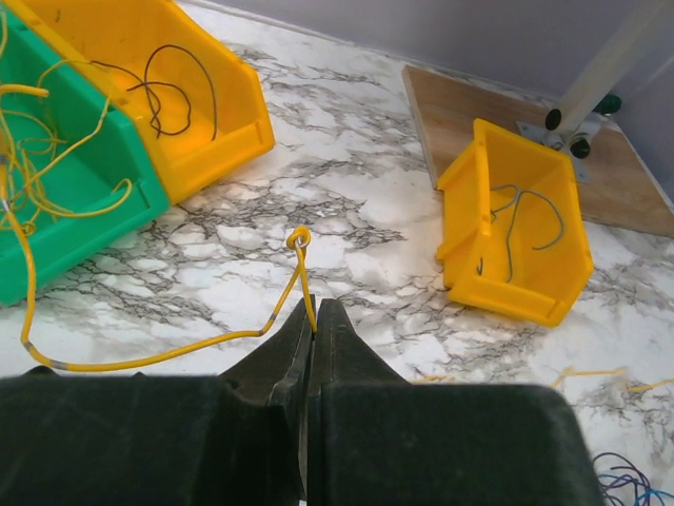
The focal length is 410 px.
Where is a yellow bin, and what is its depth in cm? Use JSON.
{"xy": [516, 255], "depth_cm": 45.1}
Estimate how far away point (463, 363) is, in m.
0.365
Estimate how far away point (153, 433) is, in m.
0.031
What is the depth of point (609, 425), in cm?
38.7
